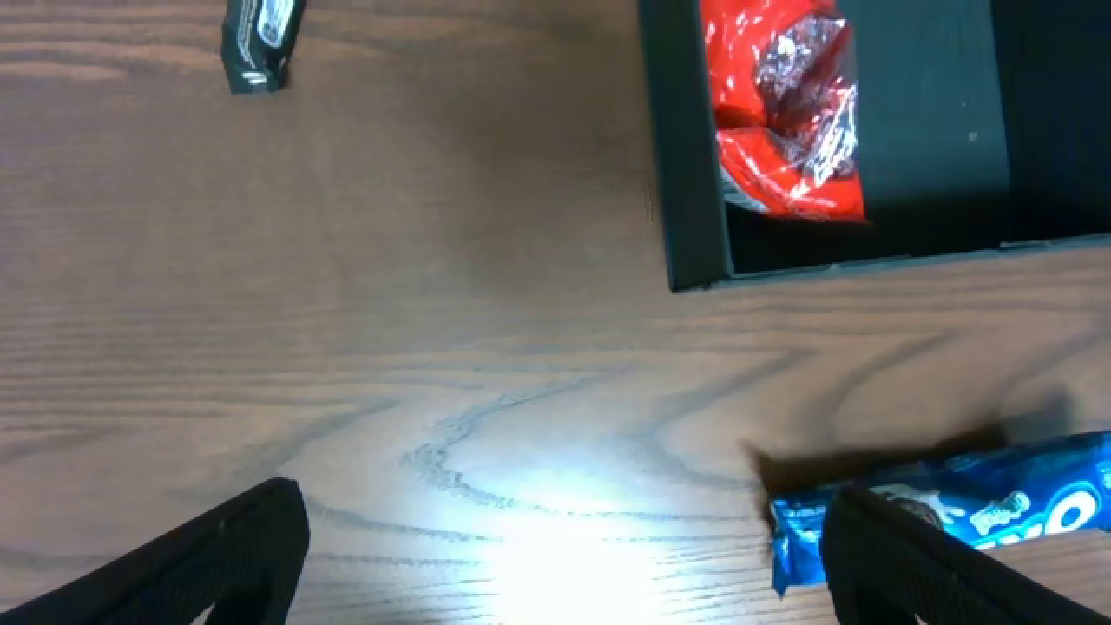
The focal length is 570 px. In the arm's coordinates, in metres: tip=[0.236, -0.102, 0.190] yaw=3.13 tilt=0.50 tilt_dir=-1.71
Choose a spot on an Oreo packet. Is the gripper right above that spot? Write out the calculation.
Oreo packet: at (252, 61)
Where the gripper would land: (531, 393)
Error right in the picture ≈ -0.139 m
Error up in the picture ≈ 0.162 m
Picture right, in the arm's axes = (cos(yaw), sin(yaw)) = (cos(3.13), sin(3.13)) = (-1.000, 0.012)
Picture up, in the arm's axes = (-sin(yaw), cos(yaw)) = (-0.012, -1.000)
Move = error right * picture right + error up * picture up = -0.139 * (-1.000, 0.012) + 0.162 * (-0.012, -1.000) = (0.137, -0.164) m
Goal = tip + move = (0.236, -0.102) + (0.137, -0.164) = (0.373, -0.266) m
Distance to move = sqrt(0.137^2 + (-0.164)^2) = 0.214 m
Lined up (within 0.02 m)? 0.214 >= 0.02, so no
